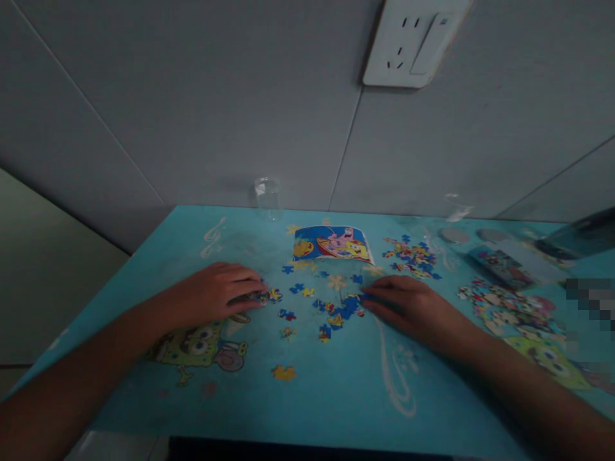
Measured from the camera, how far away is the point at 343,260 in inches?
14.49

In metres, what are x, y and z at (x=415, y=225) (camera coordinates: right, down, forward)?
(0.240, -0.014, 0.464)

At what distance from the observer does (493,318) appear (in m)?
0.317

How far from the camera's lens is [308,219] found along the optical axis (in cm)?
46.0

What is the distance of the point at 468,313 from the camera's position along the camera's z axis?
1.056 ft

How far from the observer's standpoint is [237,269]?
0.284m

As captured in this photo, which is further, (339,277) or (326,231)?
(326,231)

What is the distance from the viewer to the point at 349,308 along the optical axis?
304mm

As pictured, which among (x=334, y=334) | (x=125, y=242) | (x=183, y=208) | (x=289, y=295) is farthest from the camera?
(x=125, y=242)

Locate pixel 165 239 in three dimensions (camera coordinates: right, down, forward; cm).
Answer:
(-28.6, 2.4, 38.0)

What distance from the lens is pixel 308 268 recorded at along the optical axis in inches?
13.98

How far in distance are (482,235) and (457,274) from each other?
0.532 ft

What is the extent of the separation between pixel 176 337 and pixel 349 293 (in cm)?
25.7

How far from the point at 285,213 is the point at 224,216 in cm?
14.1

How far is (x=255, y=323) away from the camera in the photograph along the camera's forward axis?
27.6 cm

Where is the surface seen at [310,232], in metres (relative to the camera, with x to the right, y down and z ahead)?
(0.005, 0.006, 0.399)

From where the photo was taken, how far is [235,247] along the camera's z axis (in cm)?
37.5

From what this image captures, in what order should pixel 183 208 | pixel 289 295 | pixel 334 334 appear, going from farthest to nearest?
pixel 183 208
pixel 289 295
pixel 334 334

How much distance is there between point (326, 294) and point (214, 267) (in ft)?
0.594

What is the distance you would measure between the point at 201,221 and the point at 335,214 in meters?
0.310

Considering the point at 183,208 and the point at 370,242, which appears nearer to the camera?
the point at 370,242

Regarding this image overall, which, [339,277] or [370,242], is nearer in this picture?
[339,277]

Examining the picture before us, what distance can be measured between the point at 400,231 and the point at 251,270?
0.336 m
